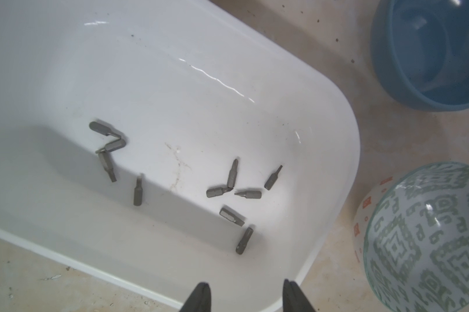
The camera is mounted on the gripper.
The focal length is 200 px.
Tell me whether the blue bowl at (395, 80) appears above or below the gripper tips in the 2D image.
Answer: Above.
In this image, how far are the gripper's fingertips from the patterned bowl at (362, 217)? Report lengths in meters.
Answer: About 0.106 m.
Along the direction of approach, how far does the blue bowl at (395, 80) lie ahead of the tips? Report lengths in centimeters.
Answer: About 10.0 cm.
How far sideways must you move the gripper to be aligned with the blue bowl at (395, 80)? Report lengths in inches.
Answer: 4.1 in right.
